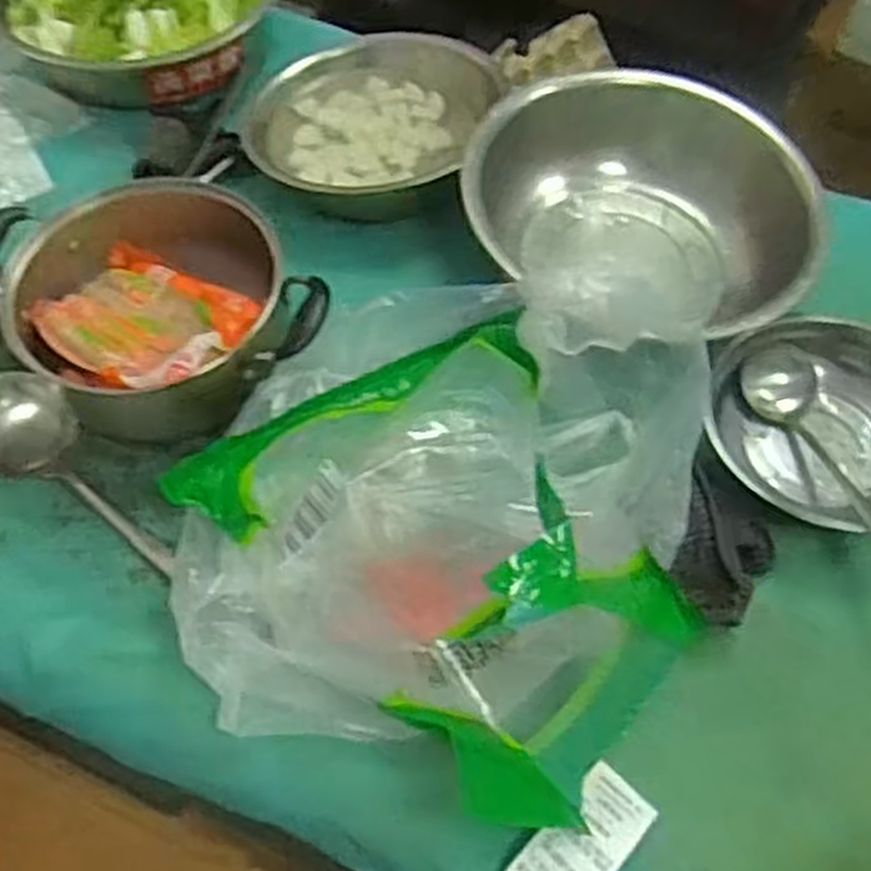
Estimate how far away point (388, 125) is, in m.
0.996
